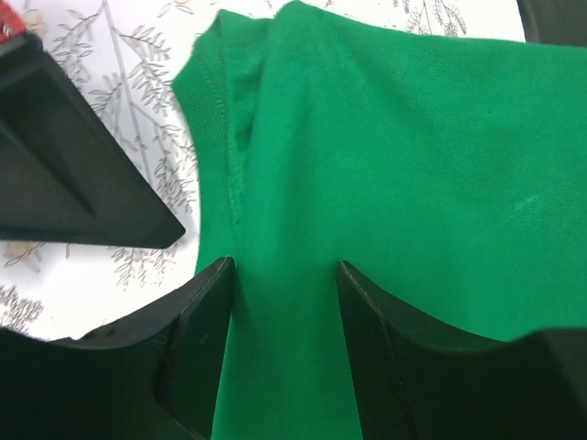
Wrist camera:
- How far would I have to move to get from pixel column 324, row 405 to pixel column 463, row 287 in a straight line? Use inches.
- 3.1in
- How far does the camera sit from pixel column 343, row 250? Use inches.
- 6.1in
- Along the viewing direction, how far away is pixel column 324, row 405? Use inches.
- 6.1in
- Which is closer to where the photo was taken from, pixel column 78, row 40 or pixel column 335, row 37?
- pixel column 335, row 37
- What distance separates pixel column 463, row 287 from the camera? Use inches.
- 6.1in
- what depth is pixel column 255, row 164 at
Use inches.
- 6.1in
- Between pixel column 278, row 111 and pixel column 255, row 164, what's the distance? Use inches.
- 1.0in
- Tell me how far into the scene pixel column 278, row 111 sits, measured from the camera. Use inches.
- 6.0in
